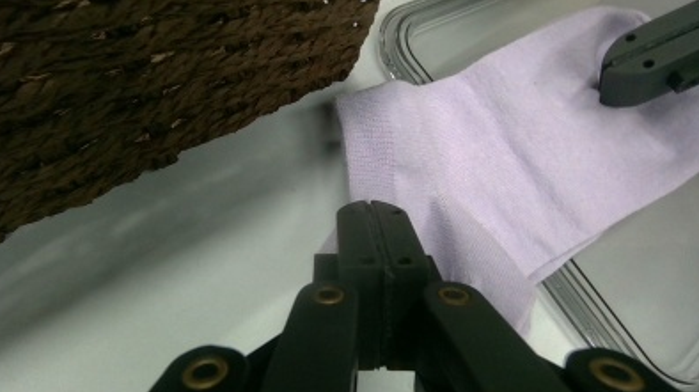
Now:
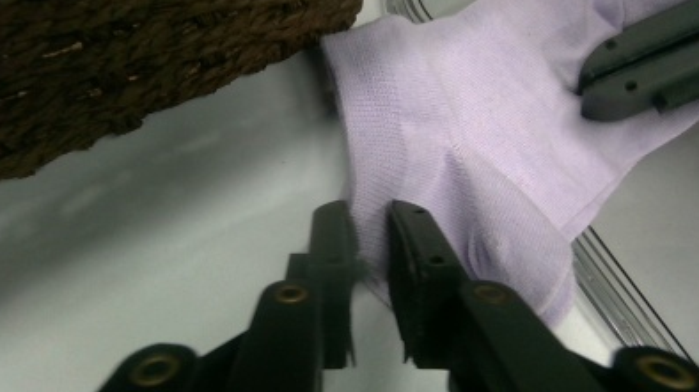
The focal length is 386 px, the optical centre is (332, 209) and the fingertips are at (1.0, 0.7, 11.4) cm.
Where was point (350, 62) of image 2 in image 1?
[355, 119]
